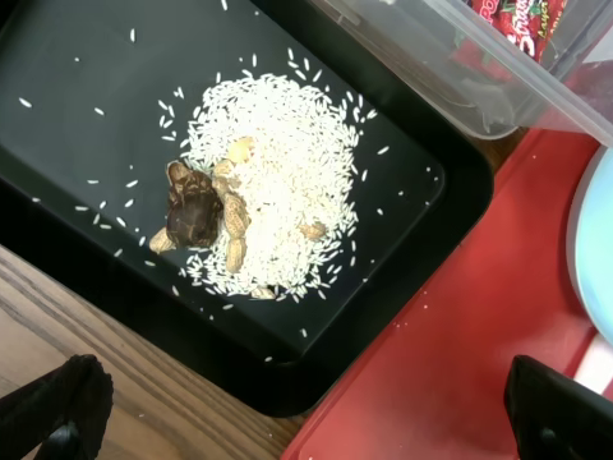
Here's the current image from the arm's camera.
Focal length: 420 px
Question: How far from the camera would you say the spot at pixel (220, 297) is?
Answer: In camera coordinates, the spot at pixel (220, 297) has a depth of 259 millimetres.

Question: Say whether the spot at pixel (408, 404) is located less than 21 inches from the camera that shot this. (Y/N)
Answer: Y

